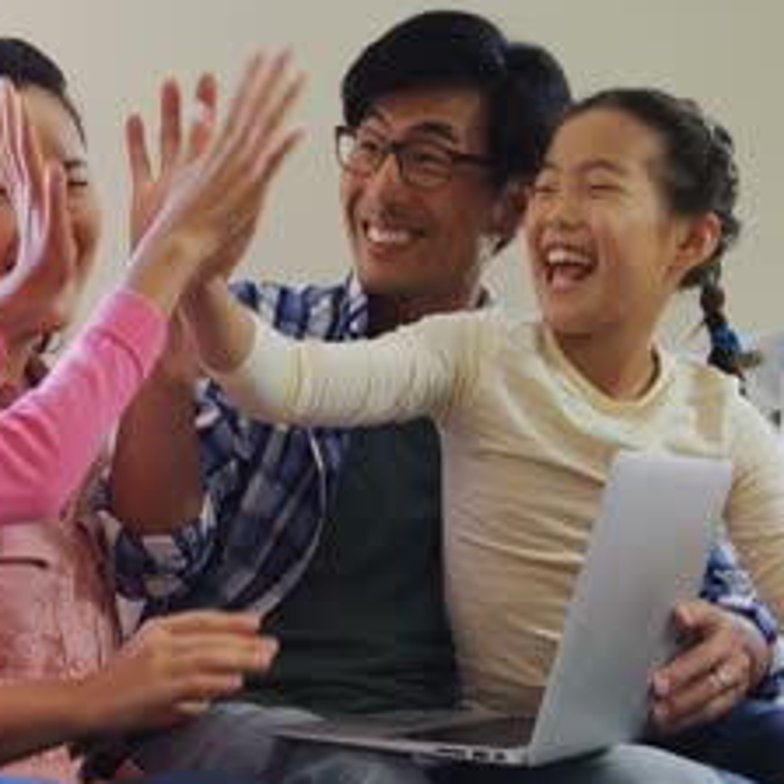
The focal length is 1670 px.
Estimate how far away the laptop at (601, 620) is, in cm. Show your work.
Edges: (375, 751), (727, 462)
Physical span: about 32.4 cm
Apparent span = sqrt((727 - 375)^2 + (751 - 462)^2) = 455 px
Depth = focal length * physical span / apparent span = 1670 * 32.4 / 455 = 118.9 cm
